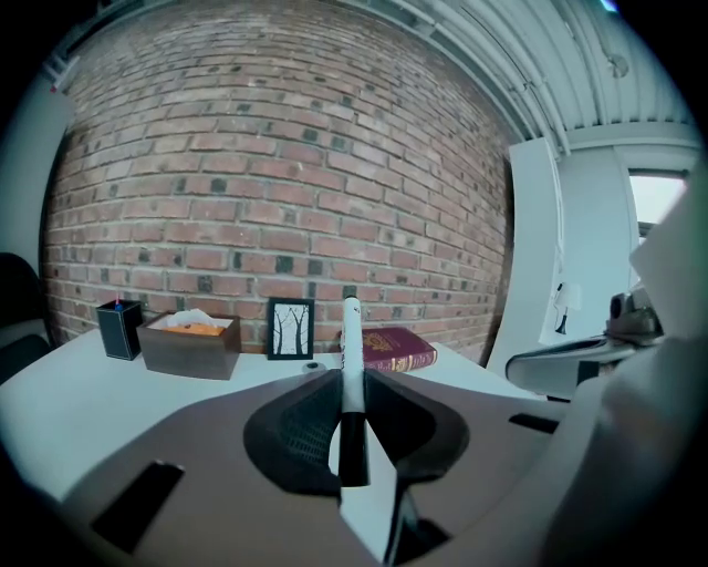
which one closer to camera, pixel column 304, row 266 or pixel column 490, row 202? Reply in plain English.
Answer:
Comparing how far pixel column 304, row 266 and pixel column 490, row 202 are from the camera, the nearer is pixel column 304, row 266.
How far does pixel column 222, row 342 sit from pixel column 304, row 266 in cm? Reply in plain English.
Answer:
A string stretched from pixel column 304, row 266 to pixel column 222, row 342 would measure 24.5 cm.
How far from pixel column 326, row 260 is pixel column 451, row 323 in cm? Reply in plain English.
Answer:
The real-world distance between pixel column 451, row 323 and pixel column 326, row 260 is approximately 60.7 cm.
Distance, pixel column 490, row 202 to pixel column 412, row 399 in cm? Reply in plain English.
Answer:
The Euclidean distance from pixel column 490, row 202 to pixel column 412, row 399 measures 103.8 cm.
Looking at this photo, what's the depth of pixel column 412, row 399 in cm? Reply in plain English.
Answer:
The distance between the camera and pixel column 412, row 399 comes out to 6.2 cm.
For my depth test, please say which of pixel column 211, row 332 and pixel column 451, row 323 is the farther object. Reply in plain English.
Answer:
Between pixel column 211, row 332 and pixel column 451, row 323, the object deeper in the scene is pixel column 451, row 323.
